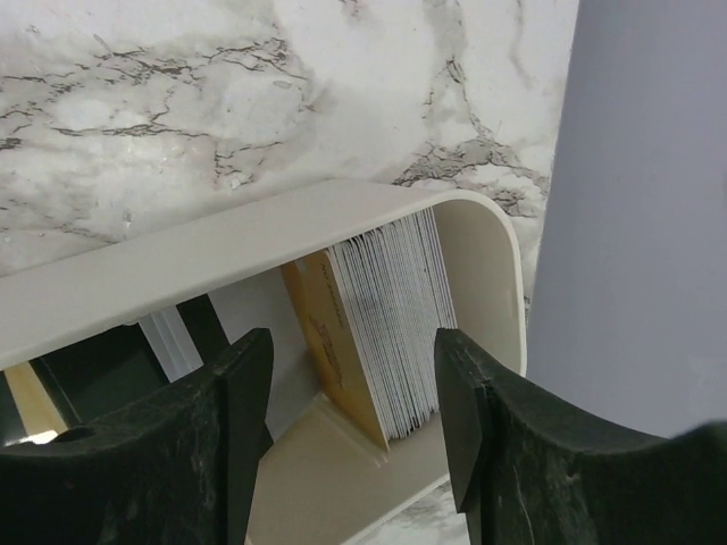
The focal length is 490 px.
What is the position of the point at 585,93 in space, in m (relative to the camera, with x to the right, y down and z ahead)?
(0.136, -0.110, 0.296)

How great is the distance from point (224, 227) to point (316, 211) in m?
0.032

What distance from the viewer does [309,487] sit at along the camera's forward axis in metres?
0.178

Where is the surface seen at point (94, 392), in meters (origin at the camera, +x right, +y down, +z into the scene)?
(-0.085, 0.038, 0.156)

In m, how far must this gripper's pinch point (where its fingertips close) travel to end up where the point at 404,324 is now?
0.033

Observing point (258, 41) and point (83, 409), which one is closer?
point (83, 409)

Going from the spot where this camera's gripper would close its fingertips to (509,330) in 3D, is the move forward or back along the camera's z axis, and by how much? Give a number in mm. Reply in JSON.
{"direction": "forward", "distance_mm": 29}

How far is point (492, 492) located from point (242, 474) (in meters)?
0.057

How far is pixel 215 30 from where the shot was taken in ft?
0.578

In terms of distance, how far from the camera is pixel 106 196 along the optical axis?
0.170m

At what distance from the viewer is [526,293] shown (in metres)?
0.303

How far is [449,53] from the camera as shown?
9.13 inches

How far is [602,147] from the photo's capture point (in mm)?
297

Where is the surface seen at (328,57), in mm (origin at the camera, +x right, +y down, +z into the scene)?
(-14, -88, 201)

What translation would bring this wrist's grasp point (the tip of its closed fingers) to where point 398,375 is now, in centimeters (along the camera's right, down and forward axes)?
(1.5, 1.8, 3.2)

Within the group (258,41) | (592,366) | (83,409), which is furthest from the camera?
(592,366)

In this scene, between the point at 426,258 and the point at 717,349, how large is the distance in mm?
189

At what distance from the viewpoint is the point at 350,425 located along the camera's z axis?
20.5 centimetres

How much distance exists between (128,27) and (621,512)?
0.186 metres

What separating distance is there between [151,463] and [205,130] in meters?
0.143

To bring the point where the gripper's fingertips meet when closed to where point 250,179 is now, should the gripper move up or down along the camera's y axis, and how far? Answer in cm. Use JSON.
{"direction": "up", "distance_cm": 5.6}

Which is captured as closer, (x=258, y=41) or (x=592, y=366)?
(x=258, y=41)

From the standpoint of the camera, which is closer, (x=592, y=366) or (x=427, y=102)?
(x=427, y=102)

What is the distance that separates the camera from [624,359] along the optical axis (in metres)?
0.298

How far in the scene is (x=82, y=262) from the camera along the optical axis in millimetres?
157

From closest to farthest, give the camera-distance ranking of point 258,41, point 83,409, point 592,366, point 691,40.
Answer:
point 83,409, point 258,41, point 691,40, point 592,366

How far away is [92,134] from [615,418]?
0.317 meters
